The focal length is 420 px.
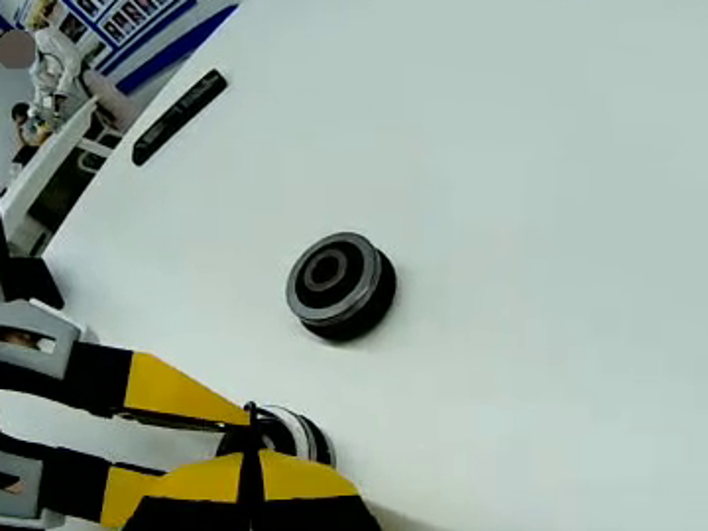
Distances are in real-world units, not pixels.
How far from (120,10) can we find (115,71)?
2.393 feet

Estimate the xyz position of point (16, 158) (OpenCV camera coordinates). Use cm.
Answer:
(-221.8, -74.5, 205.2)

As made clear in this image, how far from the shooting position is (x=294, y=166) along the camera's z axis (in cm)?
26.4

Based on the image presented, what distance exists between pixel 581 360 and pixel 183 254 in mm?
248

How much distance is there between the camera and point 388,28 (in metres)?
0.32

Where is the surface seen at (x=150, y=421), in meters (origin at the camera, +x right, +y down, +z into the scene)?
(-0.071, 0.058, 0.129)

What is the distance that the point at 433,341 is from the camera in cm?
14.8

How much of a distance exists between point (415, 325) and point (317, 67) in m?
0.28

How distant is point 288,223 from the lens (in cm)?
23.2

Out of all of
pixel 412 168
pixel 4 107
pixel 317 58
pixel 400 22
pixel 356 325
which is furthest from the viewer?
pixel 4 107

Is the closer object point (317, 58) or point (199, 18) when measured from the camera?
point (317, 58)

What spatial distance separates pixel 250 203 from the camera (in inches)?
10.40

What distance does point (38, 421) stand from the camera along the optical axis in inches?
9.62

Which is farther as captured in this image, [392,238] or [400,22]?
[400,22]

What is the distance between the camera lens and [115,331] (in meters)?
0.26

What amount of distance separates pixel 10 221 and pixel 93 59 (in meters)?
2.29

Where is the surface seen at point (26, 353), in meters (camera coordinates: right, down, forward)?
(-0.109, 0.032, 0.107)

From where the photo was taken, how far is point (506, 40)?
0.23 m

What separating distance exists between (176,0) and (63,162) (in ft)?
4.70

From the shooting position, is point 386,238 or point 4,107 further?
point 4,107

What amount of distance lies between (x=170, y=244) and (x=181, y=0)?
2.76 m

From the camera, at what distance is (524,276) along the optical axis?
0.474 feet

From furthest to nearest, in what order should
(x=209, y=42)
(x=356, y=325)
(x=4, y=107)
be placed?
(x=4, y=107), (x=209, y=42), (x=356, y=325)
